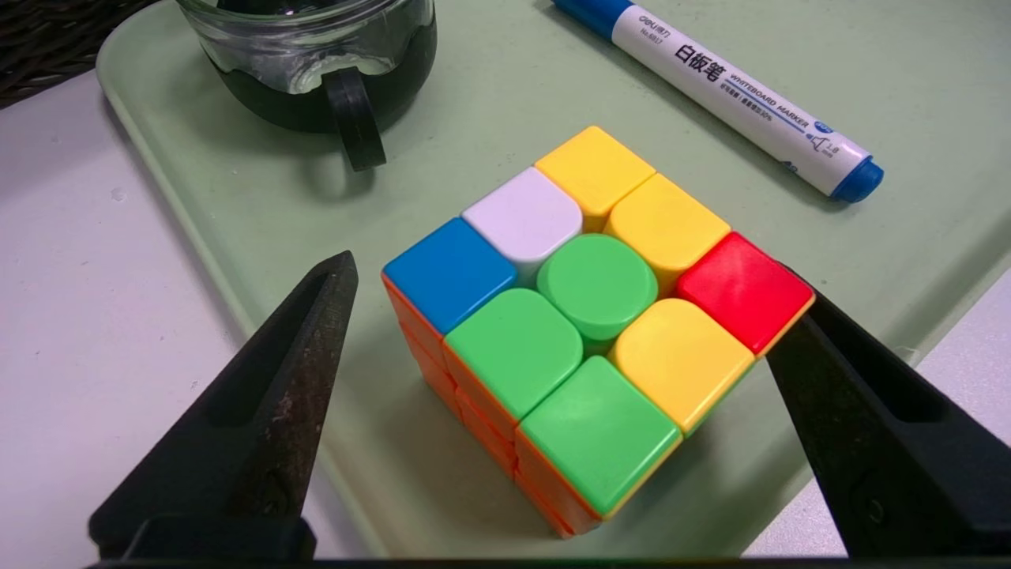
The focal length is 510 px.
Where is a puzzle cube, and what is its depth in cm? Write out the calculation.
Pixel: (591, 307)
Edges: (472, 205), (699, 425)
Apparent size = sqrt((699 - 472)^2 + (425 - 205)^2) = 316 px
Physical size: about 5.4 cm
Distance = focal length * physical size / apparent size = 510 * 5.4 / 316 = 8.7 cm
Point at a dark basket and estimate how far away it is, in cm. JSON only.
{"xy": [54, 30], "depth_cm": 18.4}
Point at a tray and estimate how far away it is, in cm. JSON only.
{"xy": [893, 65], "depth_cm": 20.0}
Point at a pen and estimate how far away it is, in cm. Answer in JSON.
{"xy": [823, 156], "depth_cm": 15.7}
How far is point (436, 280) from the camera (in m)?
0.089
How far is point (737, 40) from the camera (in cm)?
20.6
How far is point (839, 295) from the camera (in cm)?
15.2
